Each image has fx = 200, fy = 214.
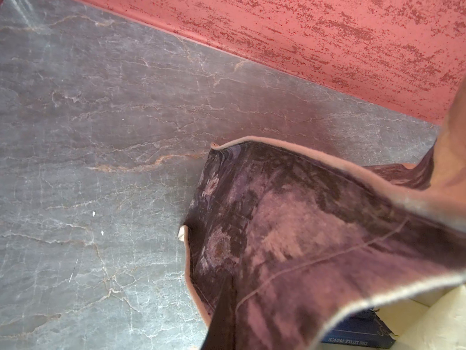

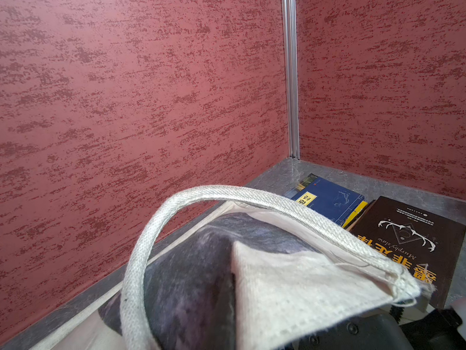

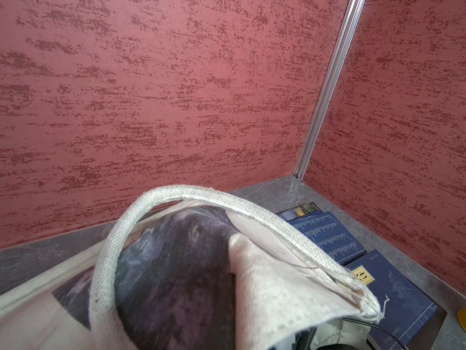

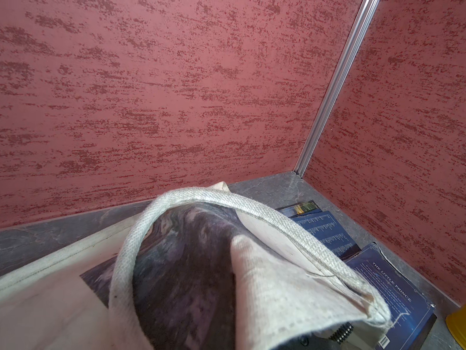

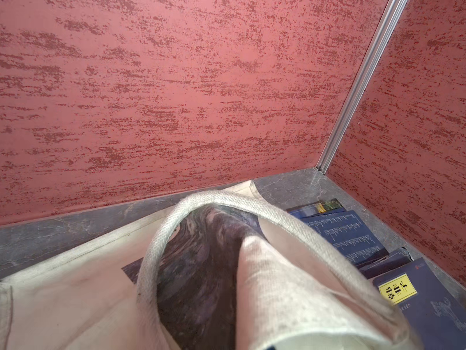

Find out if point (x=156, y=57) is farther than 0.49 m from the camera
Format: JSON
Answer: {"estimate": false}
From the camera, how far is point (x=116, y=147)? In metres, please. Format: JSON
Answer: {"estimate_m": 0.440}
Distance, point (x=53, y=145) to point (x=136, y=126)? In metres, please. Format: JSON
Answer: {"estimate_m": 0.151}
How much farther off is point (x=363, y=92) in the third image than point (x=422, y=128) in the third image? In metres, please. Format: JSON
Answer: {"estimate_m": 0.107}
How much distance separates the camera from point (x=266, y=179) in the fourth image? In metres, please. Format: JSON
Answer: {"estimate_m": 0.744}
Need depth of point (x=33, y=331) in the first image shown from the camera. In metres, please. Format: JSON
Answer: {"estimate_m": 0.236}
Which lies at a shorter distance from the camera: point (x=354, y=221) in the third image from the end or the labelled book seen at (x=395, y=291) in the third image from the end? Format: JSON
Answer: {"estimate": "labelled book seen at (x=395, y=291) in the third image from the end"}
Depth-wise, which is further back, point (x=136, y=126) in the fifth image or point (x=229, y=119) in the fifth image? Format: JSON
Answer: {"estimate": "point (x=229, y=119) in the fifth image"}
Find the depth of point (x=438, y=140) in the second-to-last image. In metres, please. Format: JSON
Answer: {"estimate_m": 0.522}
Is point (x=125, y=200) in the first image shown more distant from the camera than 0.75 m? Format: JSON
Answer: {"estimate": false}
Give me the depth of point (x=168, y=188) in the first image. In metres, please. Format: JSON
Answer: {"estimate_m": 0.324}
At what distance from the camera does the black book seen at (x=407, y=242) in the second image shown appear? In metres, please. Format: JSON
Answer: {"estimate_m": 0.361}
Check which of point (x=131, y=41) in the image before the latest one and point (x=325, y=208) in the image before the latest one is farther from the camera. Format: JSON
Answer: {"estimate": "point (x=325, y=208) in the image before the latest one"}
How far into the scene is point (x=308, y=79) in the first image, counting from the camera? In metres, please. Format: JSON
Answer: {"estimate_m": 0.521}
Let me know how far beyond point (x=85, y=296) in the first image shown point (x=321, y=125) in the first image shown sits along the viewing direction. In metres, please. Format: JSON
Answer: {"estimate_m": 0.205}
